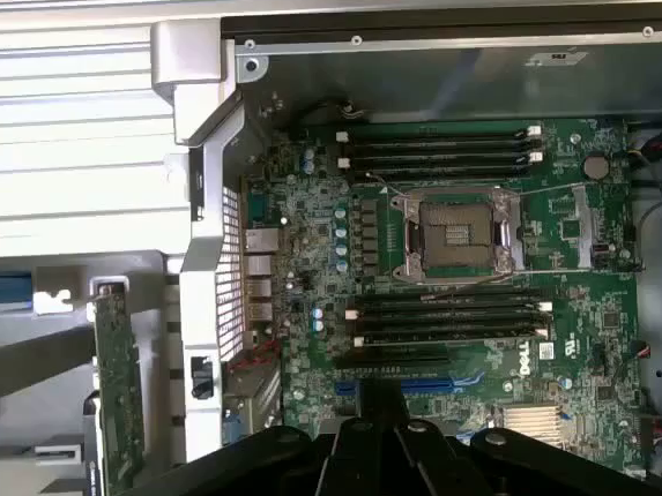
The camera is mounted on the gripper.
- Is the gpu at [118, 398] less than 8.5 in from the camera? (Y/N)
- N
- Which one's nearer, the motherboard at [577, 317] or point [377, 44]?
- point [377, 44]
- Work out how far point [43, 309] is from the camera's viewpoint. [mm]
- 257 mm
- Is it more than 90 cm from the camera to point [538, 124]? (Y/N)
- N
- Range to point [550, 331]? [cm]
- 34.8 cm
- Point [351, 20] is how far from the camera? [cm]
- 21.2 cm
